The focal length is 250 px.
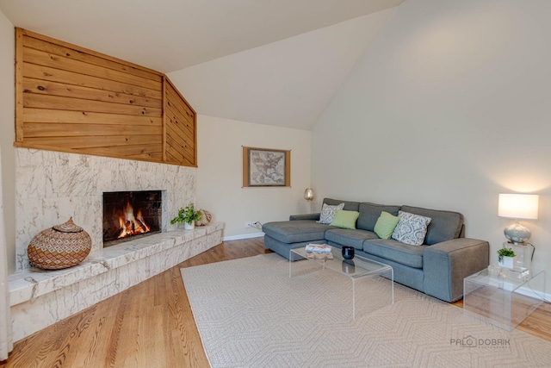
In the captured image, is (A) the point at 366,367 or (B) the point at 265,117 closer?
(A) the point at 366,367

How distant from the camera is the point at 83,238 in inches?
92.7

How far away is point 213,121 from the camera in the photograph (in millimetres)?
4863

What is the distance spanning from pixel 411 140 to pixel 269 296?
2990 mm

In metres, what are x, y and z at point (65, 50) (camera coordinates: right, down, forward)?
(-2.20, -1.40, 2.63)

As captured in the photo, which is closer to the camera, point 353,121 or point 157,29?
point 157,29

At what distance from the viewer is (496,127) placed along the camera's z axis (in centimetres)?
283

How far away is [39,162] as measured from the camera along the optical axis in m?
2.34

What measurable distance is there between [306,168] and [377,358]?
4.50 metres

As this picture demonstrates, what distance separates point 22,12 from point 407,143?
4.54 metres

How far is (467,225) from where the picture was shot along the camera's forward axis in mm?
3086

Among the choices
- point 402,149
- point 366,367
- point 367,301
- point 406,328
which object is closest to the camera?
point 366,367

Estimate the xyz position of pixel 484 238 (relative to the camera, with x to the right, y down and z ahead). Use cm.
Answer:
(244, 63, 293)

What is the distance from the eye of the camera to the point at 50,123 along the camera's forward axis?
8.18 ft

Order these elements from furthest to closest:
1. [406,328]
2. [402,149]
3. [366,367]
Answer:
[402,149] > [406,328] > [366,367]

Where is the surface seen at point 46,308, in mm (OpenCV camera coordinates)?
(-1882, 1024, 2057)

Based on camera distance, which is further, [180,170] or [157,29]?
[180,170]

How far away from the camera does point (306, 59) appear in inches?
163

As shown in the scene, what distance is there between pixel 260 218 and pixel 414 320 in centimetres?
358

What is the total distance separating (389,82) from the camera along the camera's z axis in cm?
401

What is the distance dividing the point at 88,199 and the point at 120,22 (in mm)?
1864

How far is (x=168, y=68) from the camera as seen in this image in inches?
142

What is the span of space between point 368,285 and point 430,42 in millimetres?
3309
